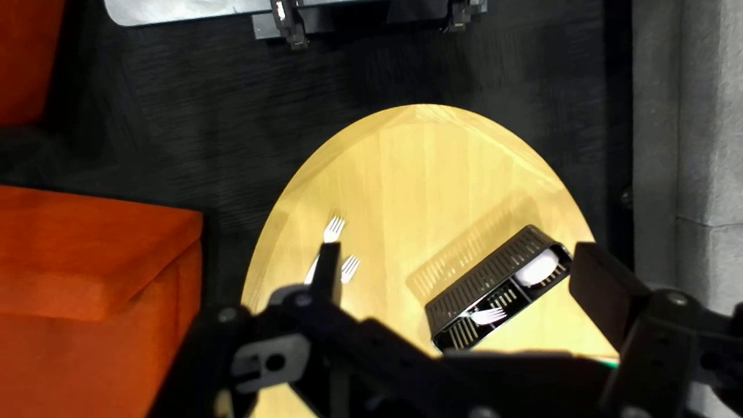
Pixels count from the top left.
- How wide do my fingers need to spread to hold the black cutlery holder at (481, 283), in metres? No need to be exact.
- ~0.11 metres
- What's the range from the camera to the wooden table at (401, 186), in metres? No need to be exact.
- ~0.75 metres
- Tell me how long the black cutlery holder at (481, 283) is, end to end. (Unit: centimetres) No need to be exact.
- ~27 centimetres
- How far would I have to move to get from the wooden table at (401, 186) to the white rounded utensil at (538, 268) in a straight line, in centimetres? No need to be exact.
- ~27 centimetres
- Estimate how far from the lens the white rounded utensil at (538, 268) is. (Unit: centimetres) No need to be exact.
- ~70 centimetres
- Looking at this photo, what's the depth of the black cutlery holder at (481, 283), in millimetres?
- ~722 millimetres
